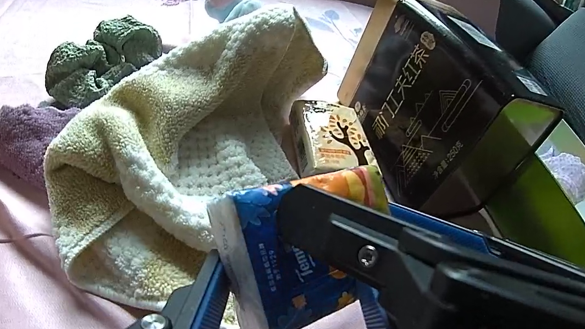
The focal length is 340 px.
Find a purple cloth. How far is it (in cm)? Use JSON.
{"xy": [12, 139], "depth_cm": 15.1}
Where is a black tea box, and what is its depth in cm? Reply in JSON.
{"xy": [441, 100], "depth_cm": 19.5}
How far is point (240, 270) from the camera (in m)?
0.101
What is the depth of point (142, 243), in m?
0.149
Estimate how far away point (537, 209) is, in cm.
22.2
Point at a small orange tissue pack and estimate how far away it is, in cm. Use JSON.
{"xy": [331, 139], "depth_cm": 23.3}
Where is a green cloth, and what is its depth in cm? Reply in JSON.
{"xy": [100, 62], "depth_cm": 22.2}
